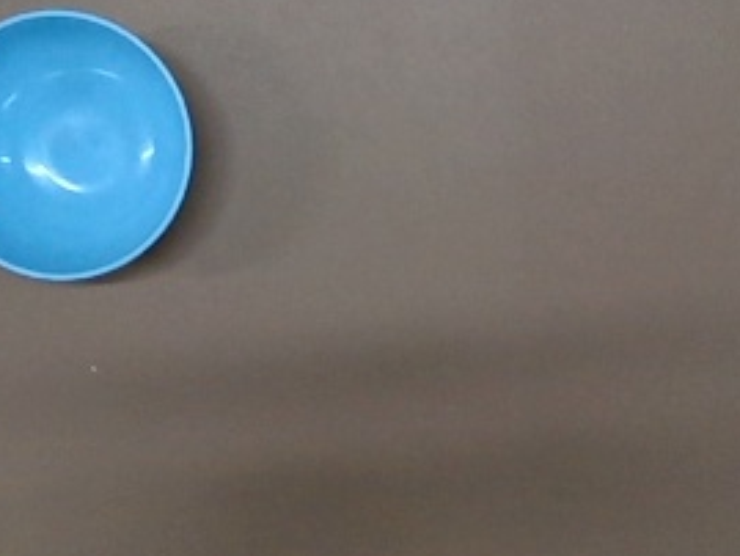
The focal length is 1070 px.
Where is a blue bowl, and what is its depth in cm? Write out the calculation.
Pixel: (59, 119)
Edges: (59, 12), (59, 279)
Apparent size = 279 - 12 = 267 px
Actual size ≈ 13.6 cm
Distance from the camera = focal length × actual size / apparent size = 1070 × 13.6 / 267 = 54.5 cm
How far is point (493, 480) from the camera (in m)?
0.589
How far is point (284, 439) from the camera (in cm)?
58.9
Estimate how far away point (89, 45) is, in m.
0.545
